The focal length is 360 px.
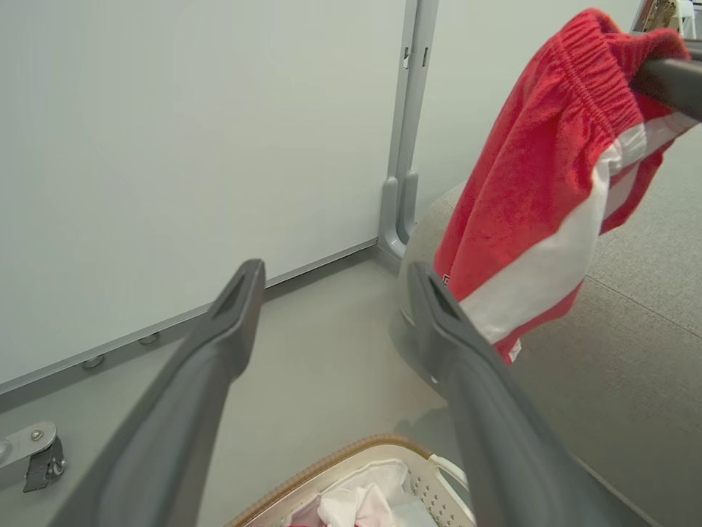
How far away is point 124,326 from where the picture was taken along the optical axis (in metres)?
0.598

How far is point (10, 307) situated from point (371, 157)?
0.679m

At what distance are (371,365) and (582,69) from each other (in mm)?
615

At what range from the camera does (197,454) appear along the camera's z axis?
0.061m

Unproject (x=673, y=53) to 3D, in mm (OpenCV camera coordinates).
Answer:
(141, -91, 152)

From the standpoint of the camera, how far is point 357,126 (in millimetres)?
697

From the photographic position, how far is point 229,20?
46.1 cm

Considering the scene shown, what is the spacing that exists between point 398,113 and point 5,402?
0.926 metres

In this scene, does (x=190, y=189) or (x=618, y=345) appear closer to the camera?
(x=618, y=345)

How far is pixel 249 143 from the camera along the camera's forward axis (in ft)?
1.877

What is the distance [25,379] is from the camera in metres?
0.534

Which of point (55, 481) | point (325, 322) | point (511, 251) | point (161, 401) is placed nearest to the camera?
point (161, 401)

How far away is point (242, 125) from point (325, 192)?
0.754 ft

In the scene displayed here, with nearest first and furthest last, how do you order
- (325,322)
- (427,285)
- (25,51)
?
(427,285) < (25,51) < (325,322)

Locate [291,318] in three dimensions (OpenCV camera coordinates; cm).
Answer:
(-12.8, 12.0, 77.7)

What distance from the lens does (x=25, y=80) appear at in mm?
358

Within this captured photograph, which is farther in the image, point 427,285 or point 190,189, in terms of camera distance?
point 190,189

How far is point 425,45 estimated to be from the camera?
69.9 centimetres

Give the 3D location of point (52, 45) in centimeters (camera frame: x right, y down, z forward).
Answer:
(-33.8, -24.8, 35.8)

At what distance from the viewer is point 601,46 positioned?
145 millimetres

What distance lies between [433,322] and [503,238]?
0.125 metres

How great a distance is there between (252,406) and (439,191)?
2.335 feet

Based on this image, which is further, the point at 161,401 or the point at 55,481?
the point at 55,481
